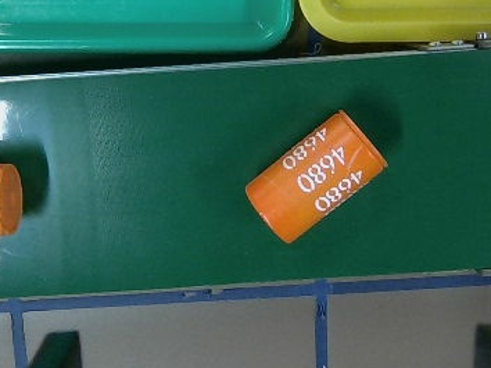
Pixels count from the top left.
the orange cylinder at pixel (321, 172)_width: 4.6 centimetres.
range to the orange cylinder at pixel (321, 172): 39.9 centimetres.
